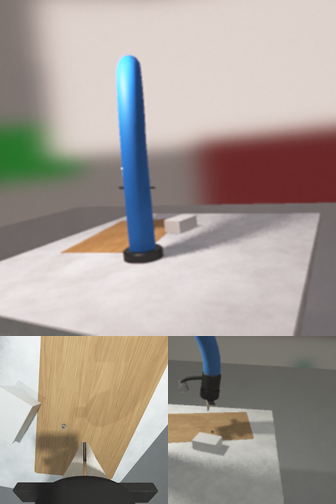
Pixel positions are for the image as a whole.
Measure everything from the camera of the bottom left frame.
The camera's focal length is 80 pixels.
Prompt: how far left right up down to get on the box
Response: 113 mm left, then 32 mm up

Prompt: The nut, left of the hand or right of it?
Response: left

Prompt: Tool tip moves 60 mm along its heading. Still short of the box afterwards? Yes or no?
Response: no

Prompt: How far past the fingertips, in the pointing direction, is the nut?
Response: approx. 68 mm

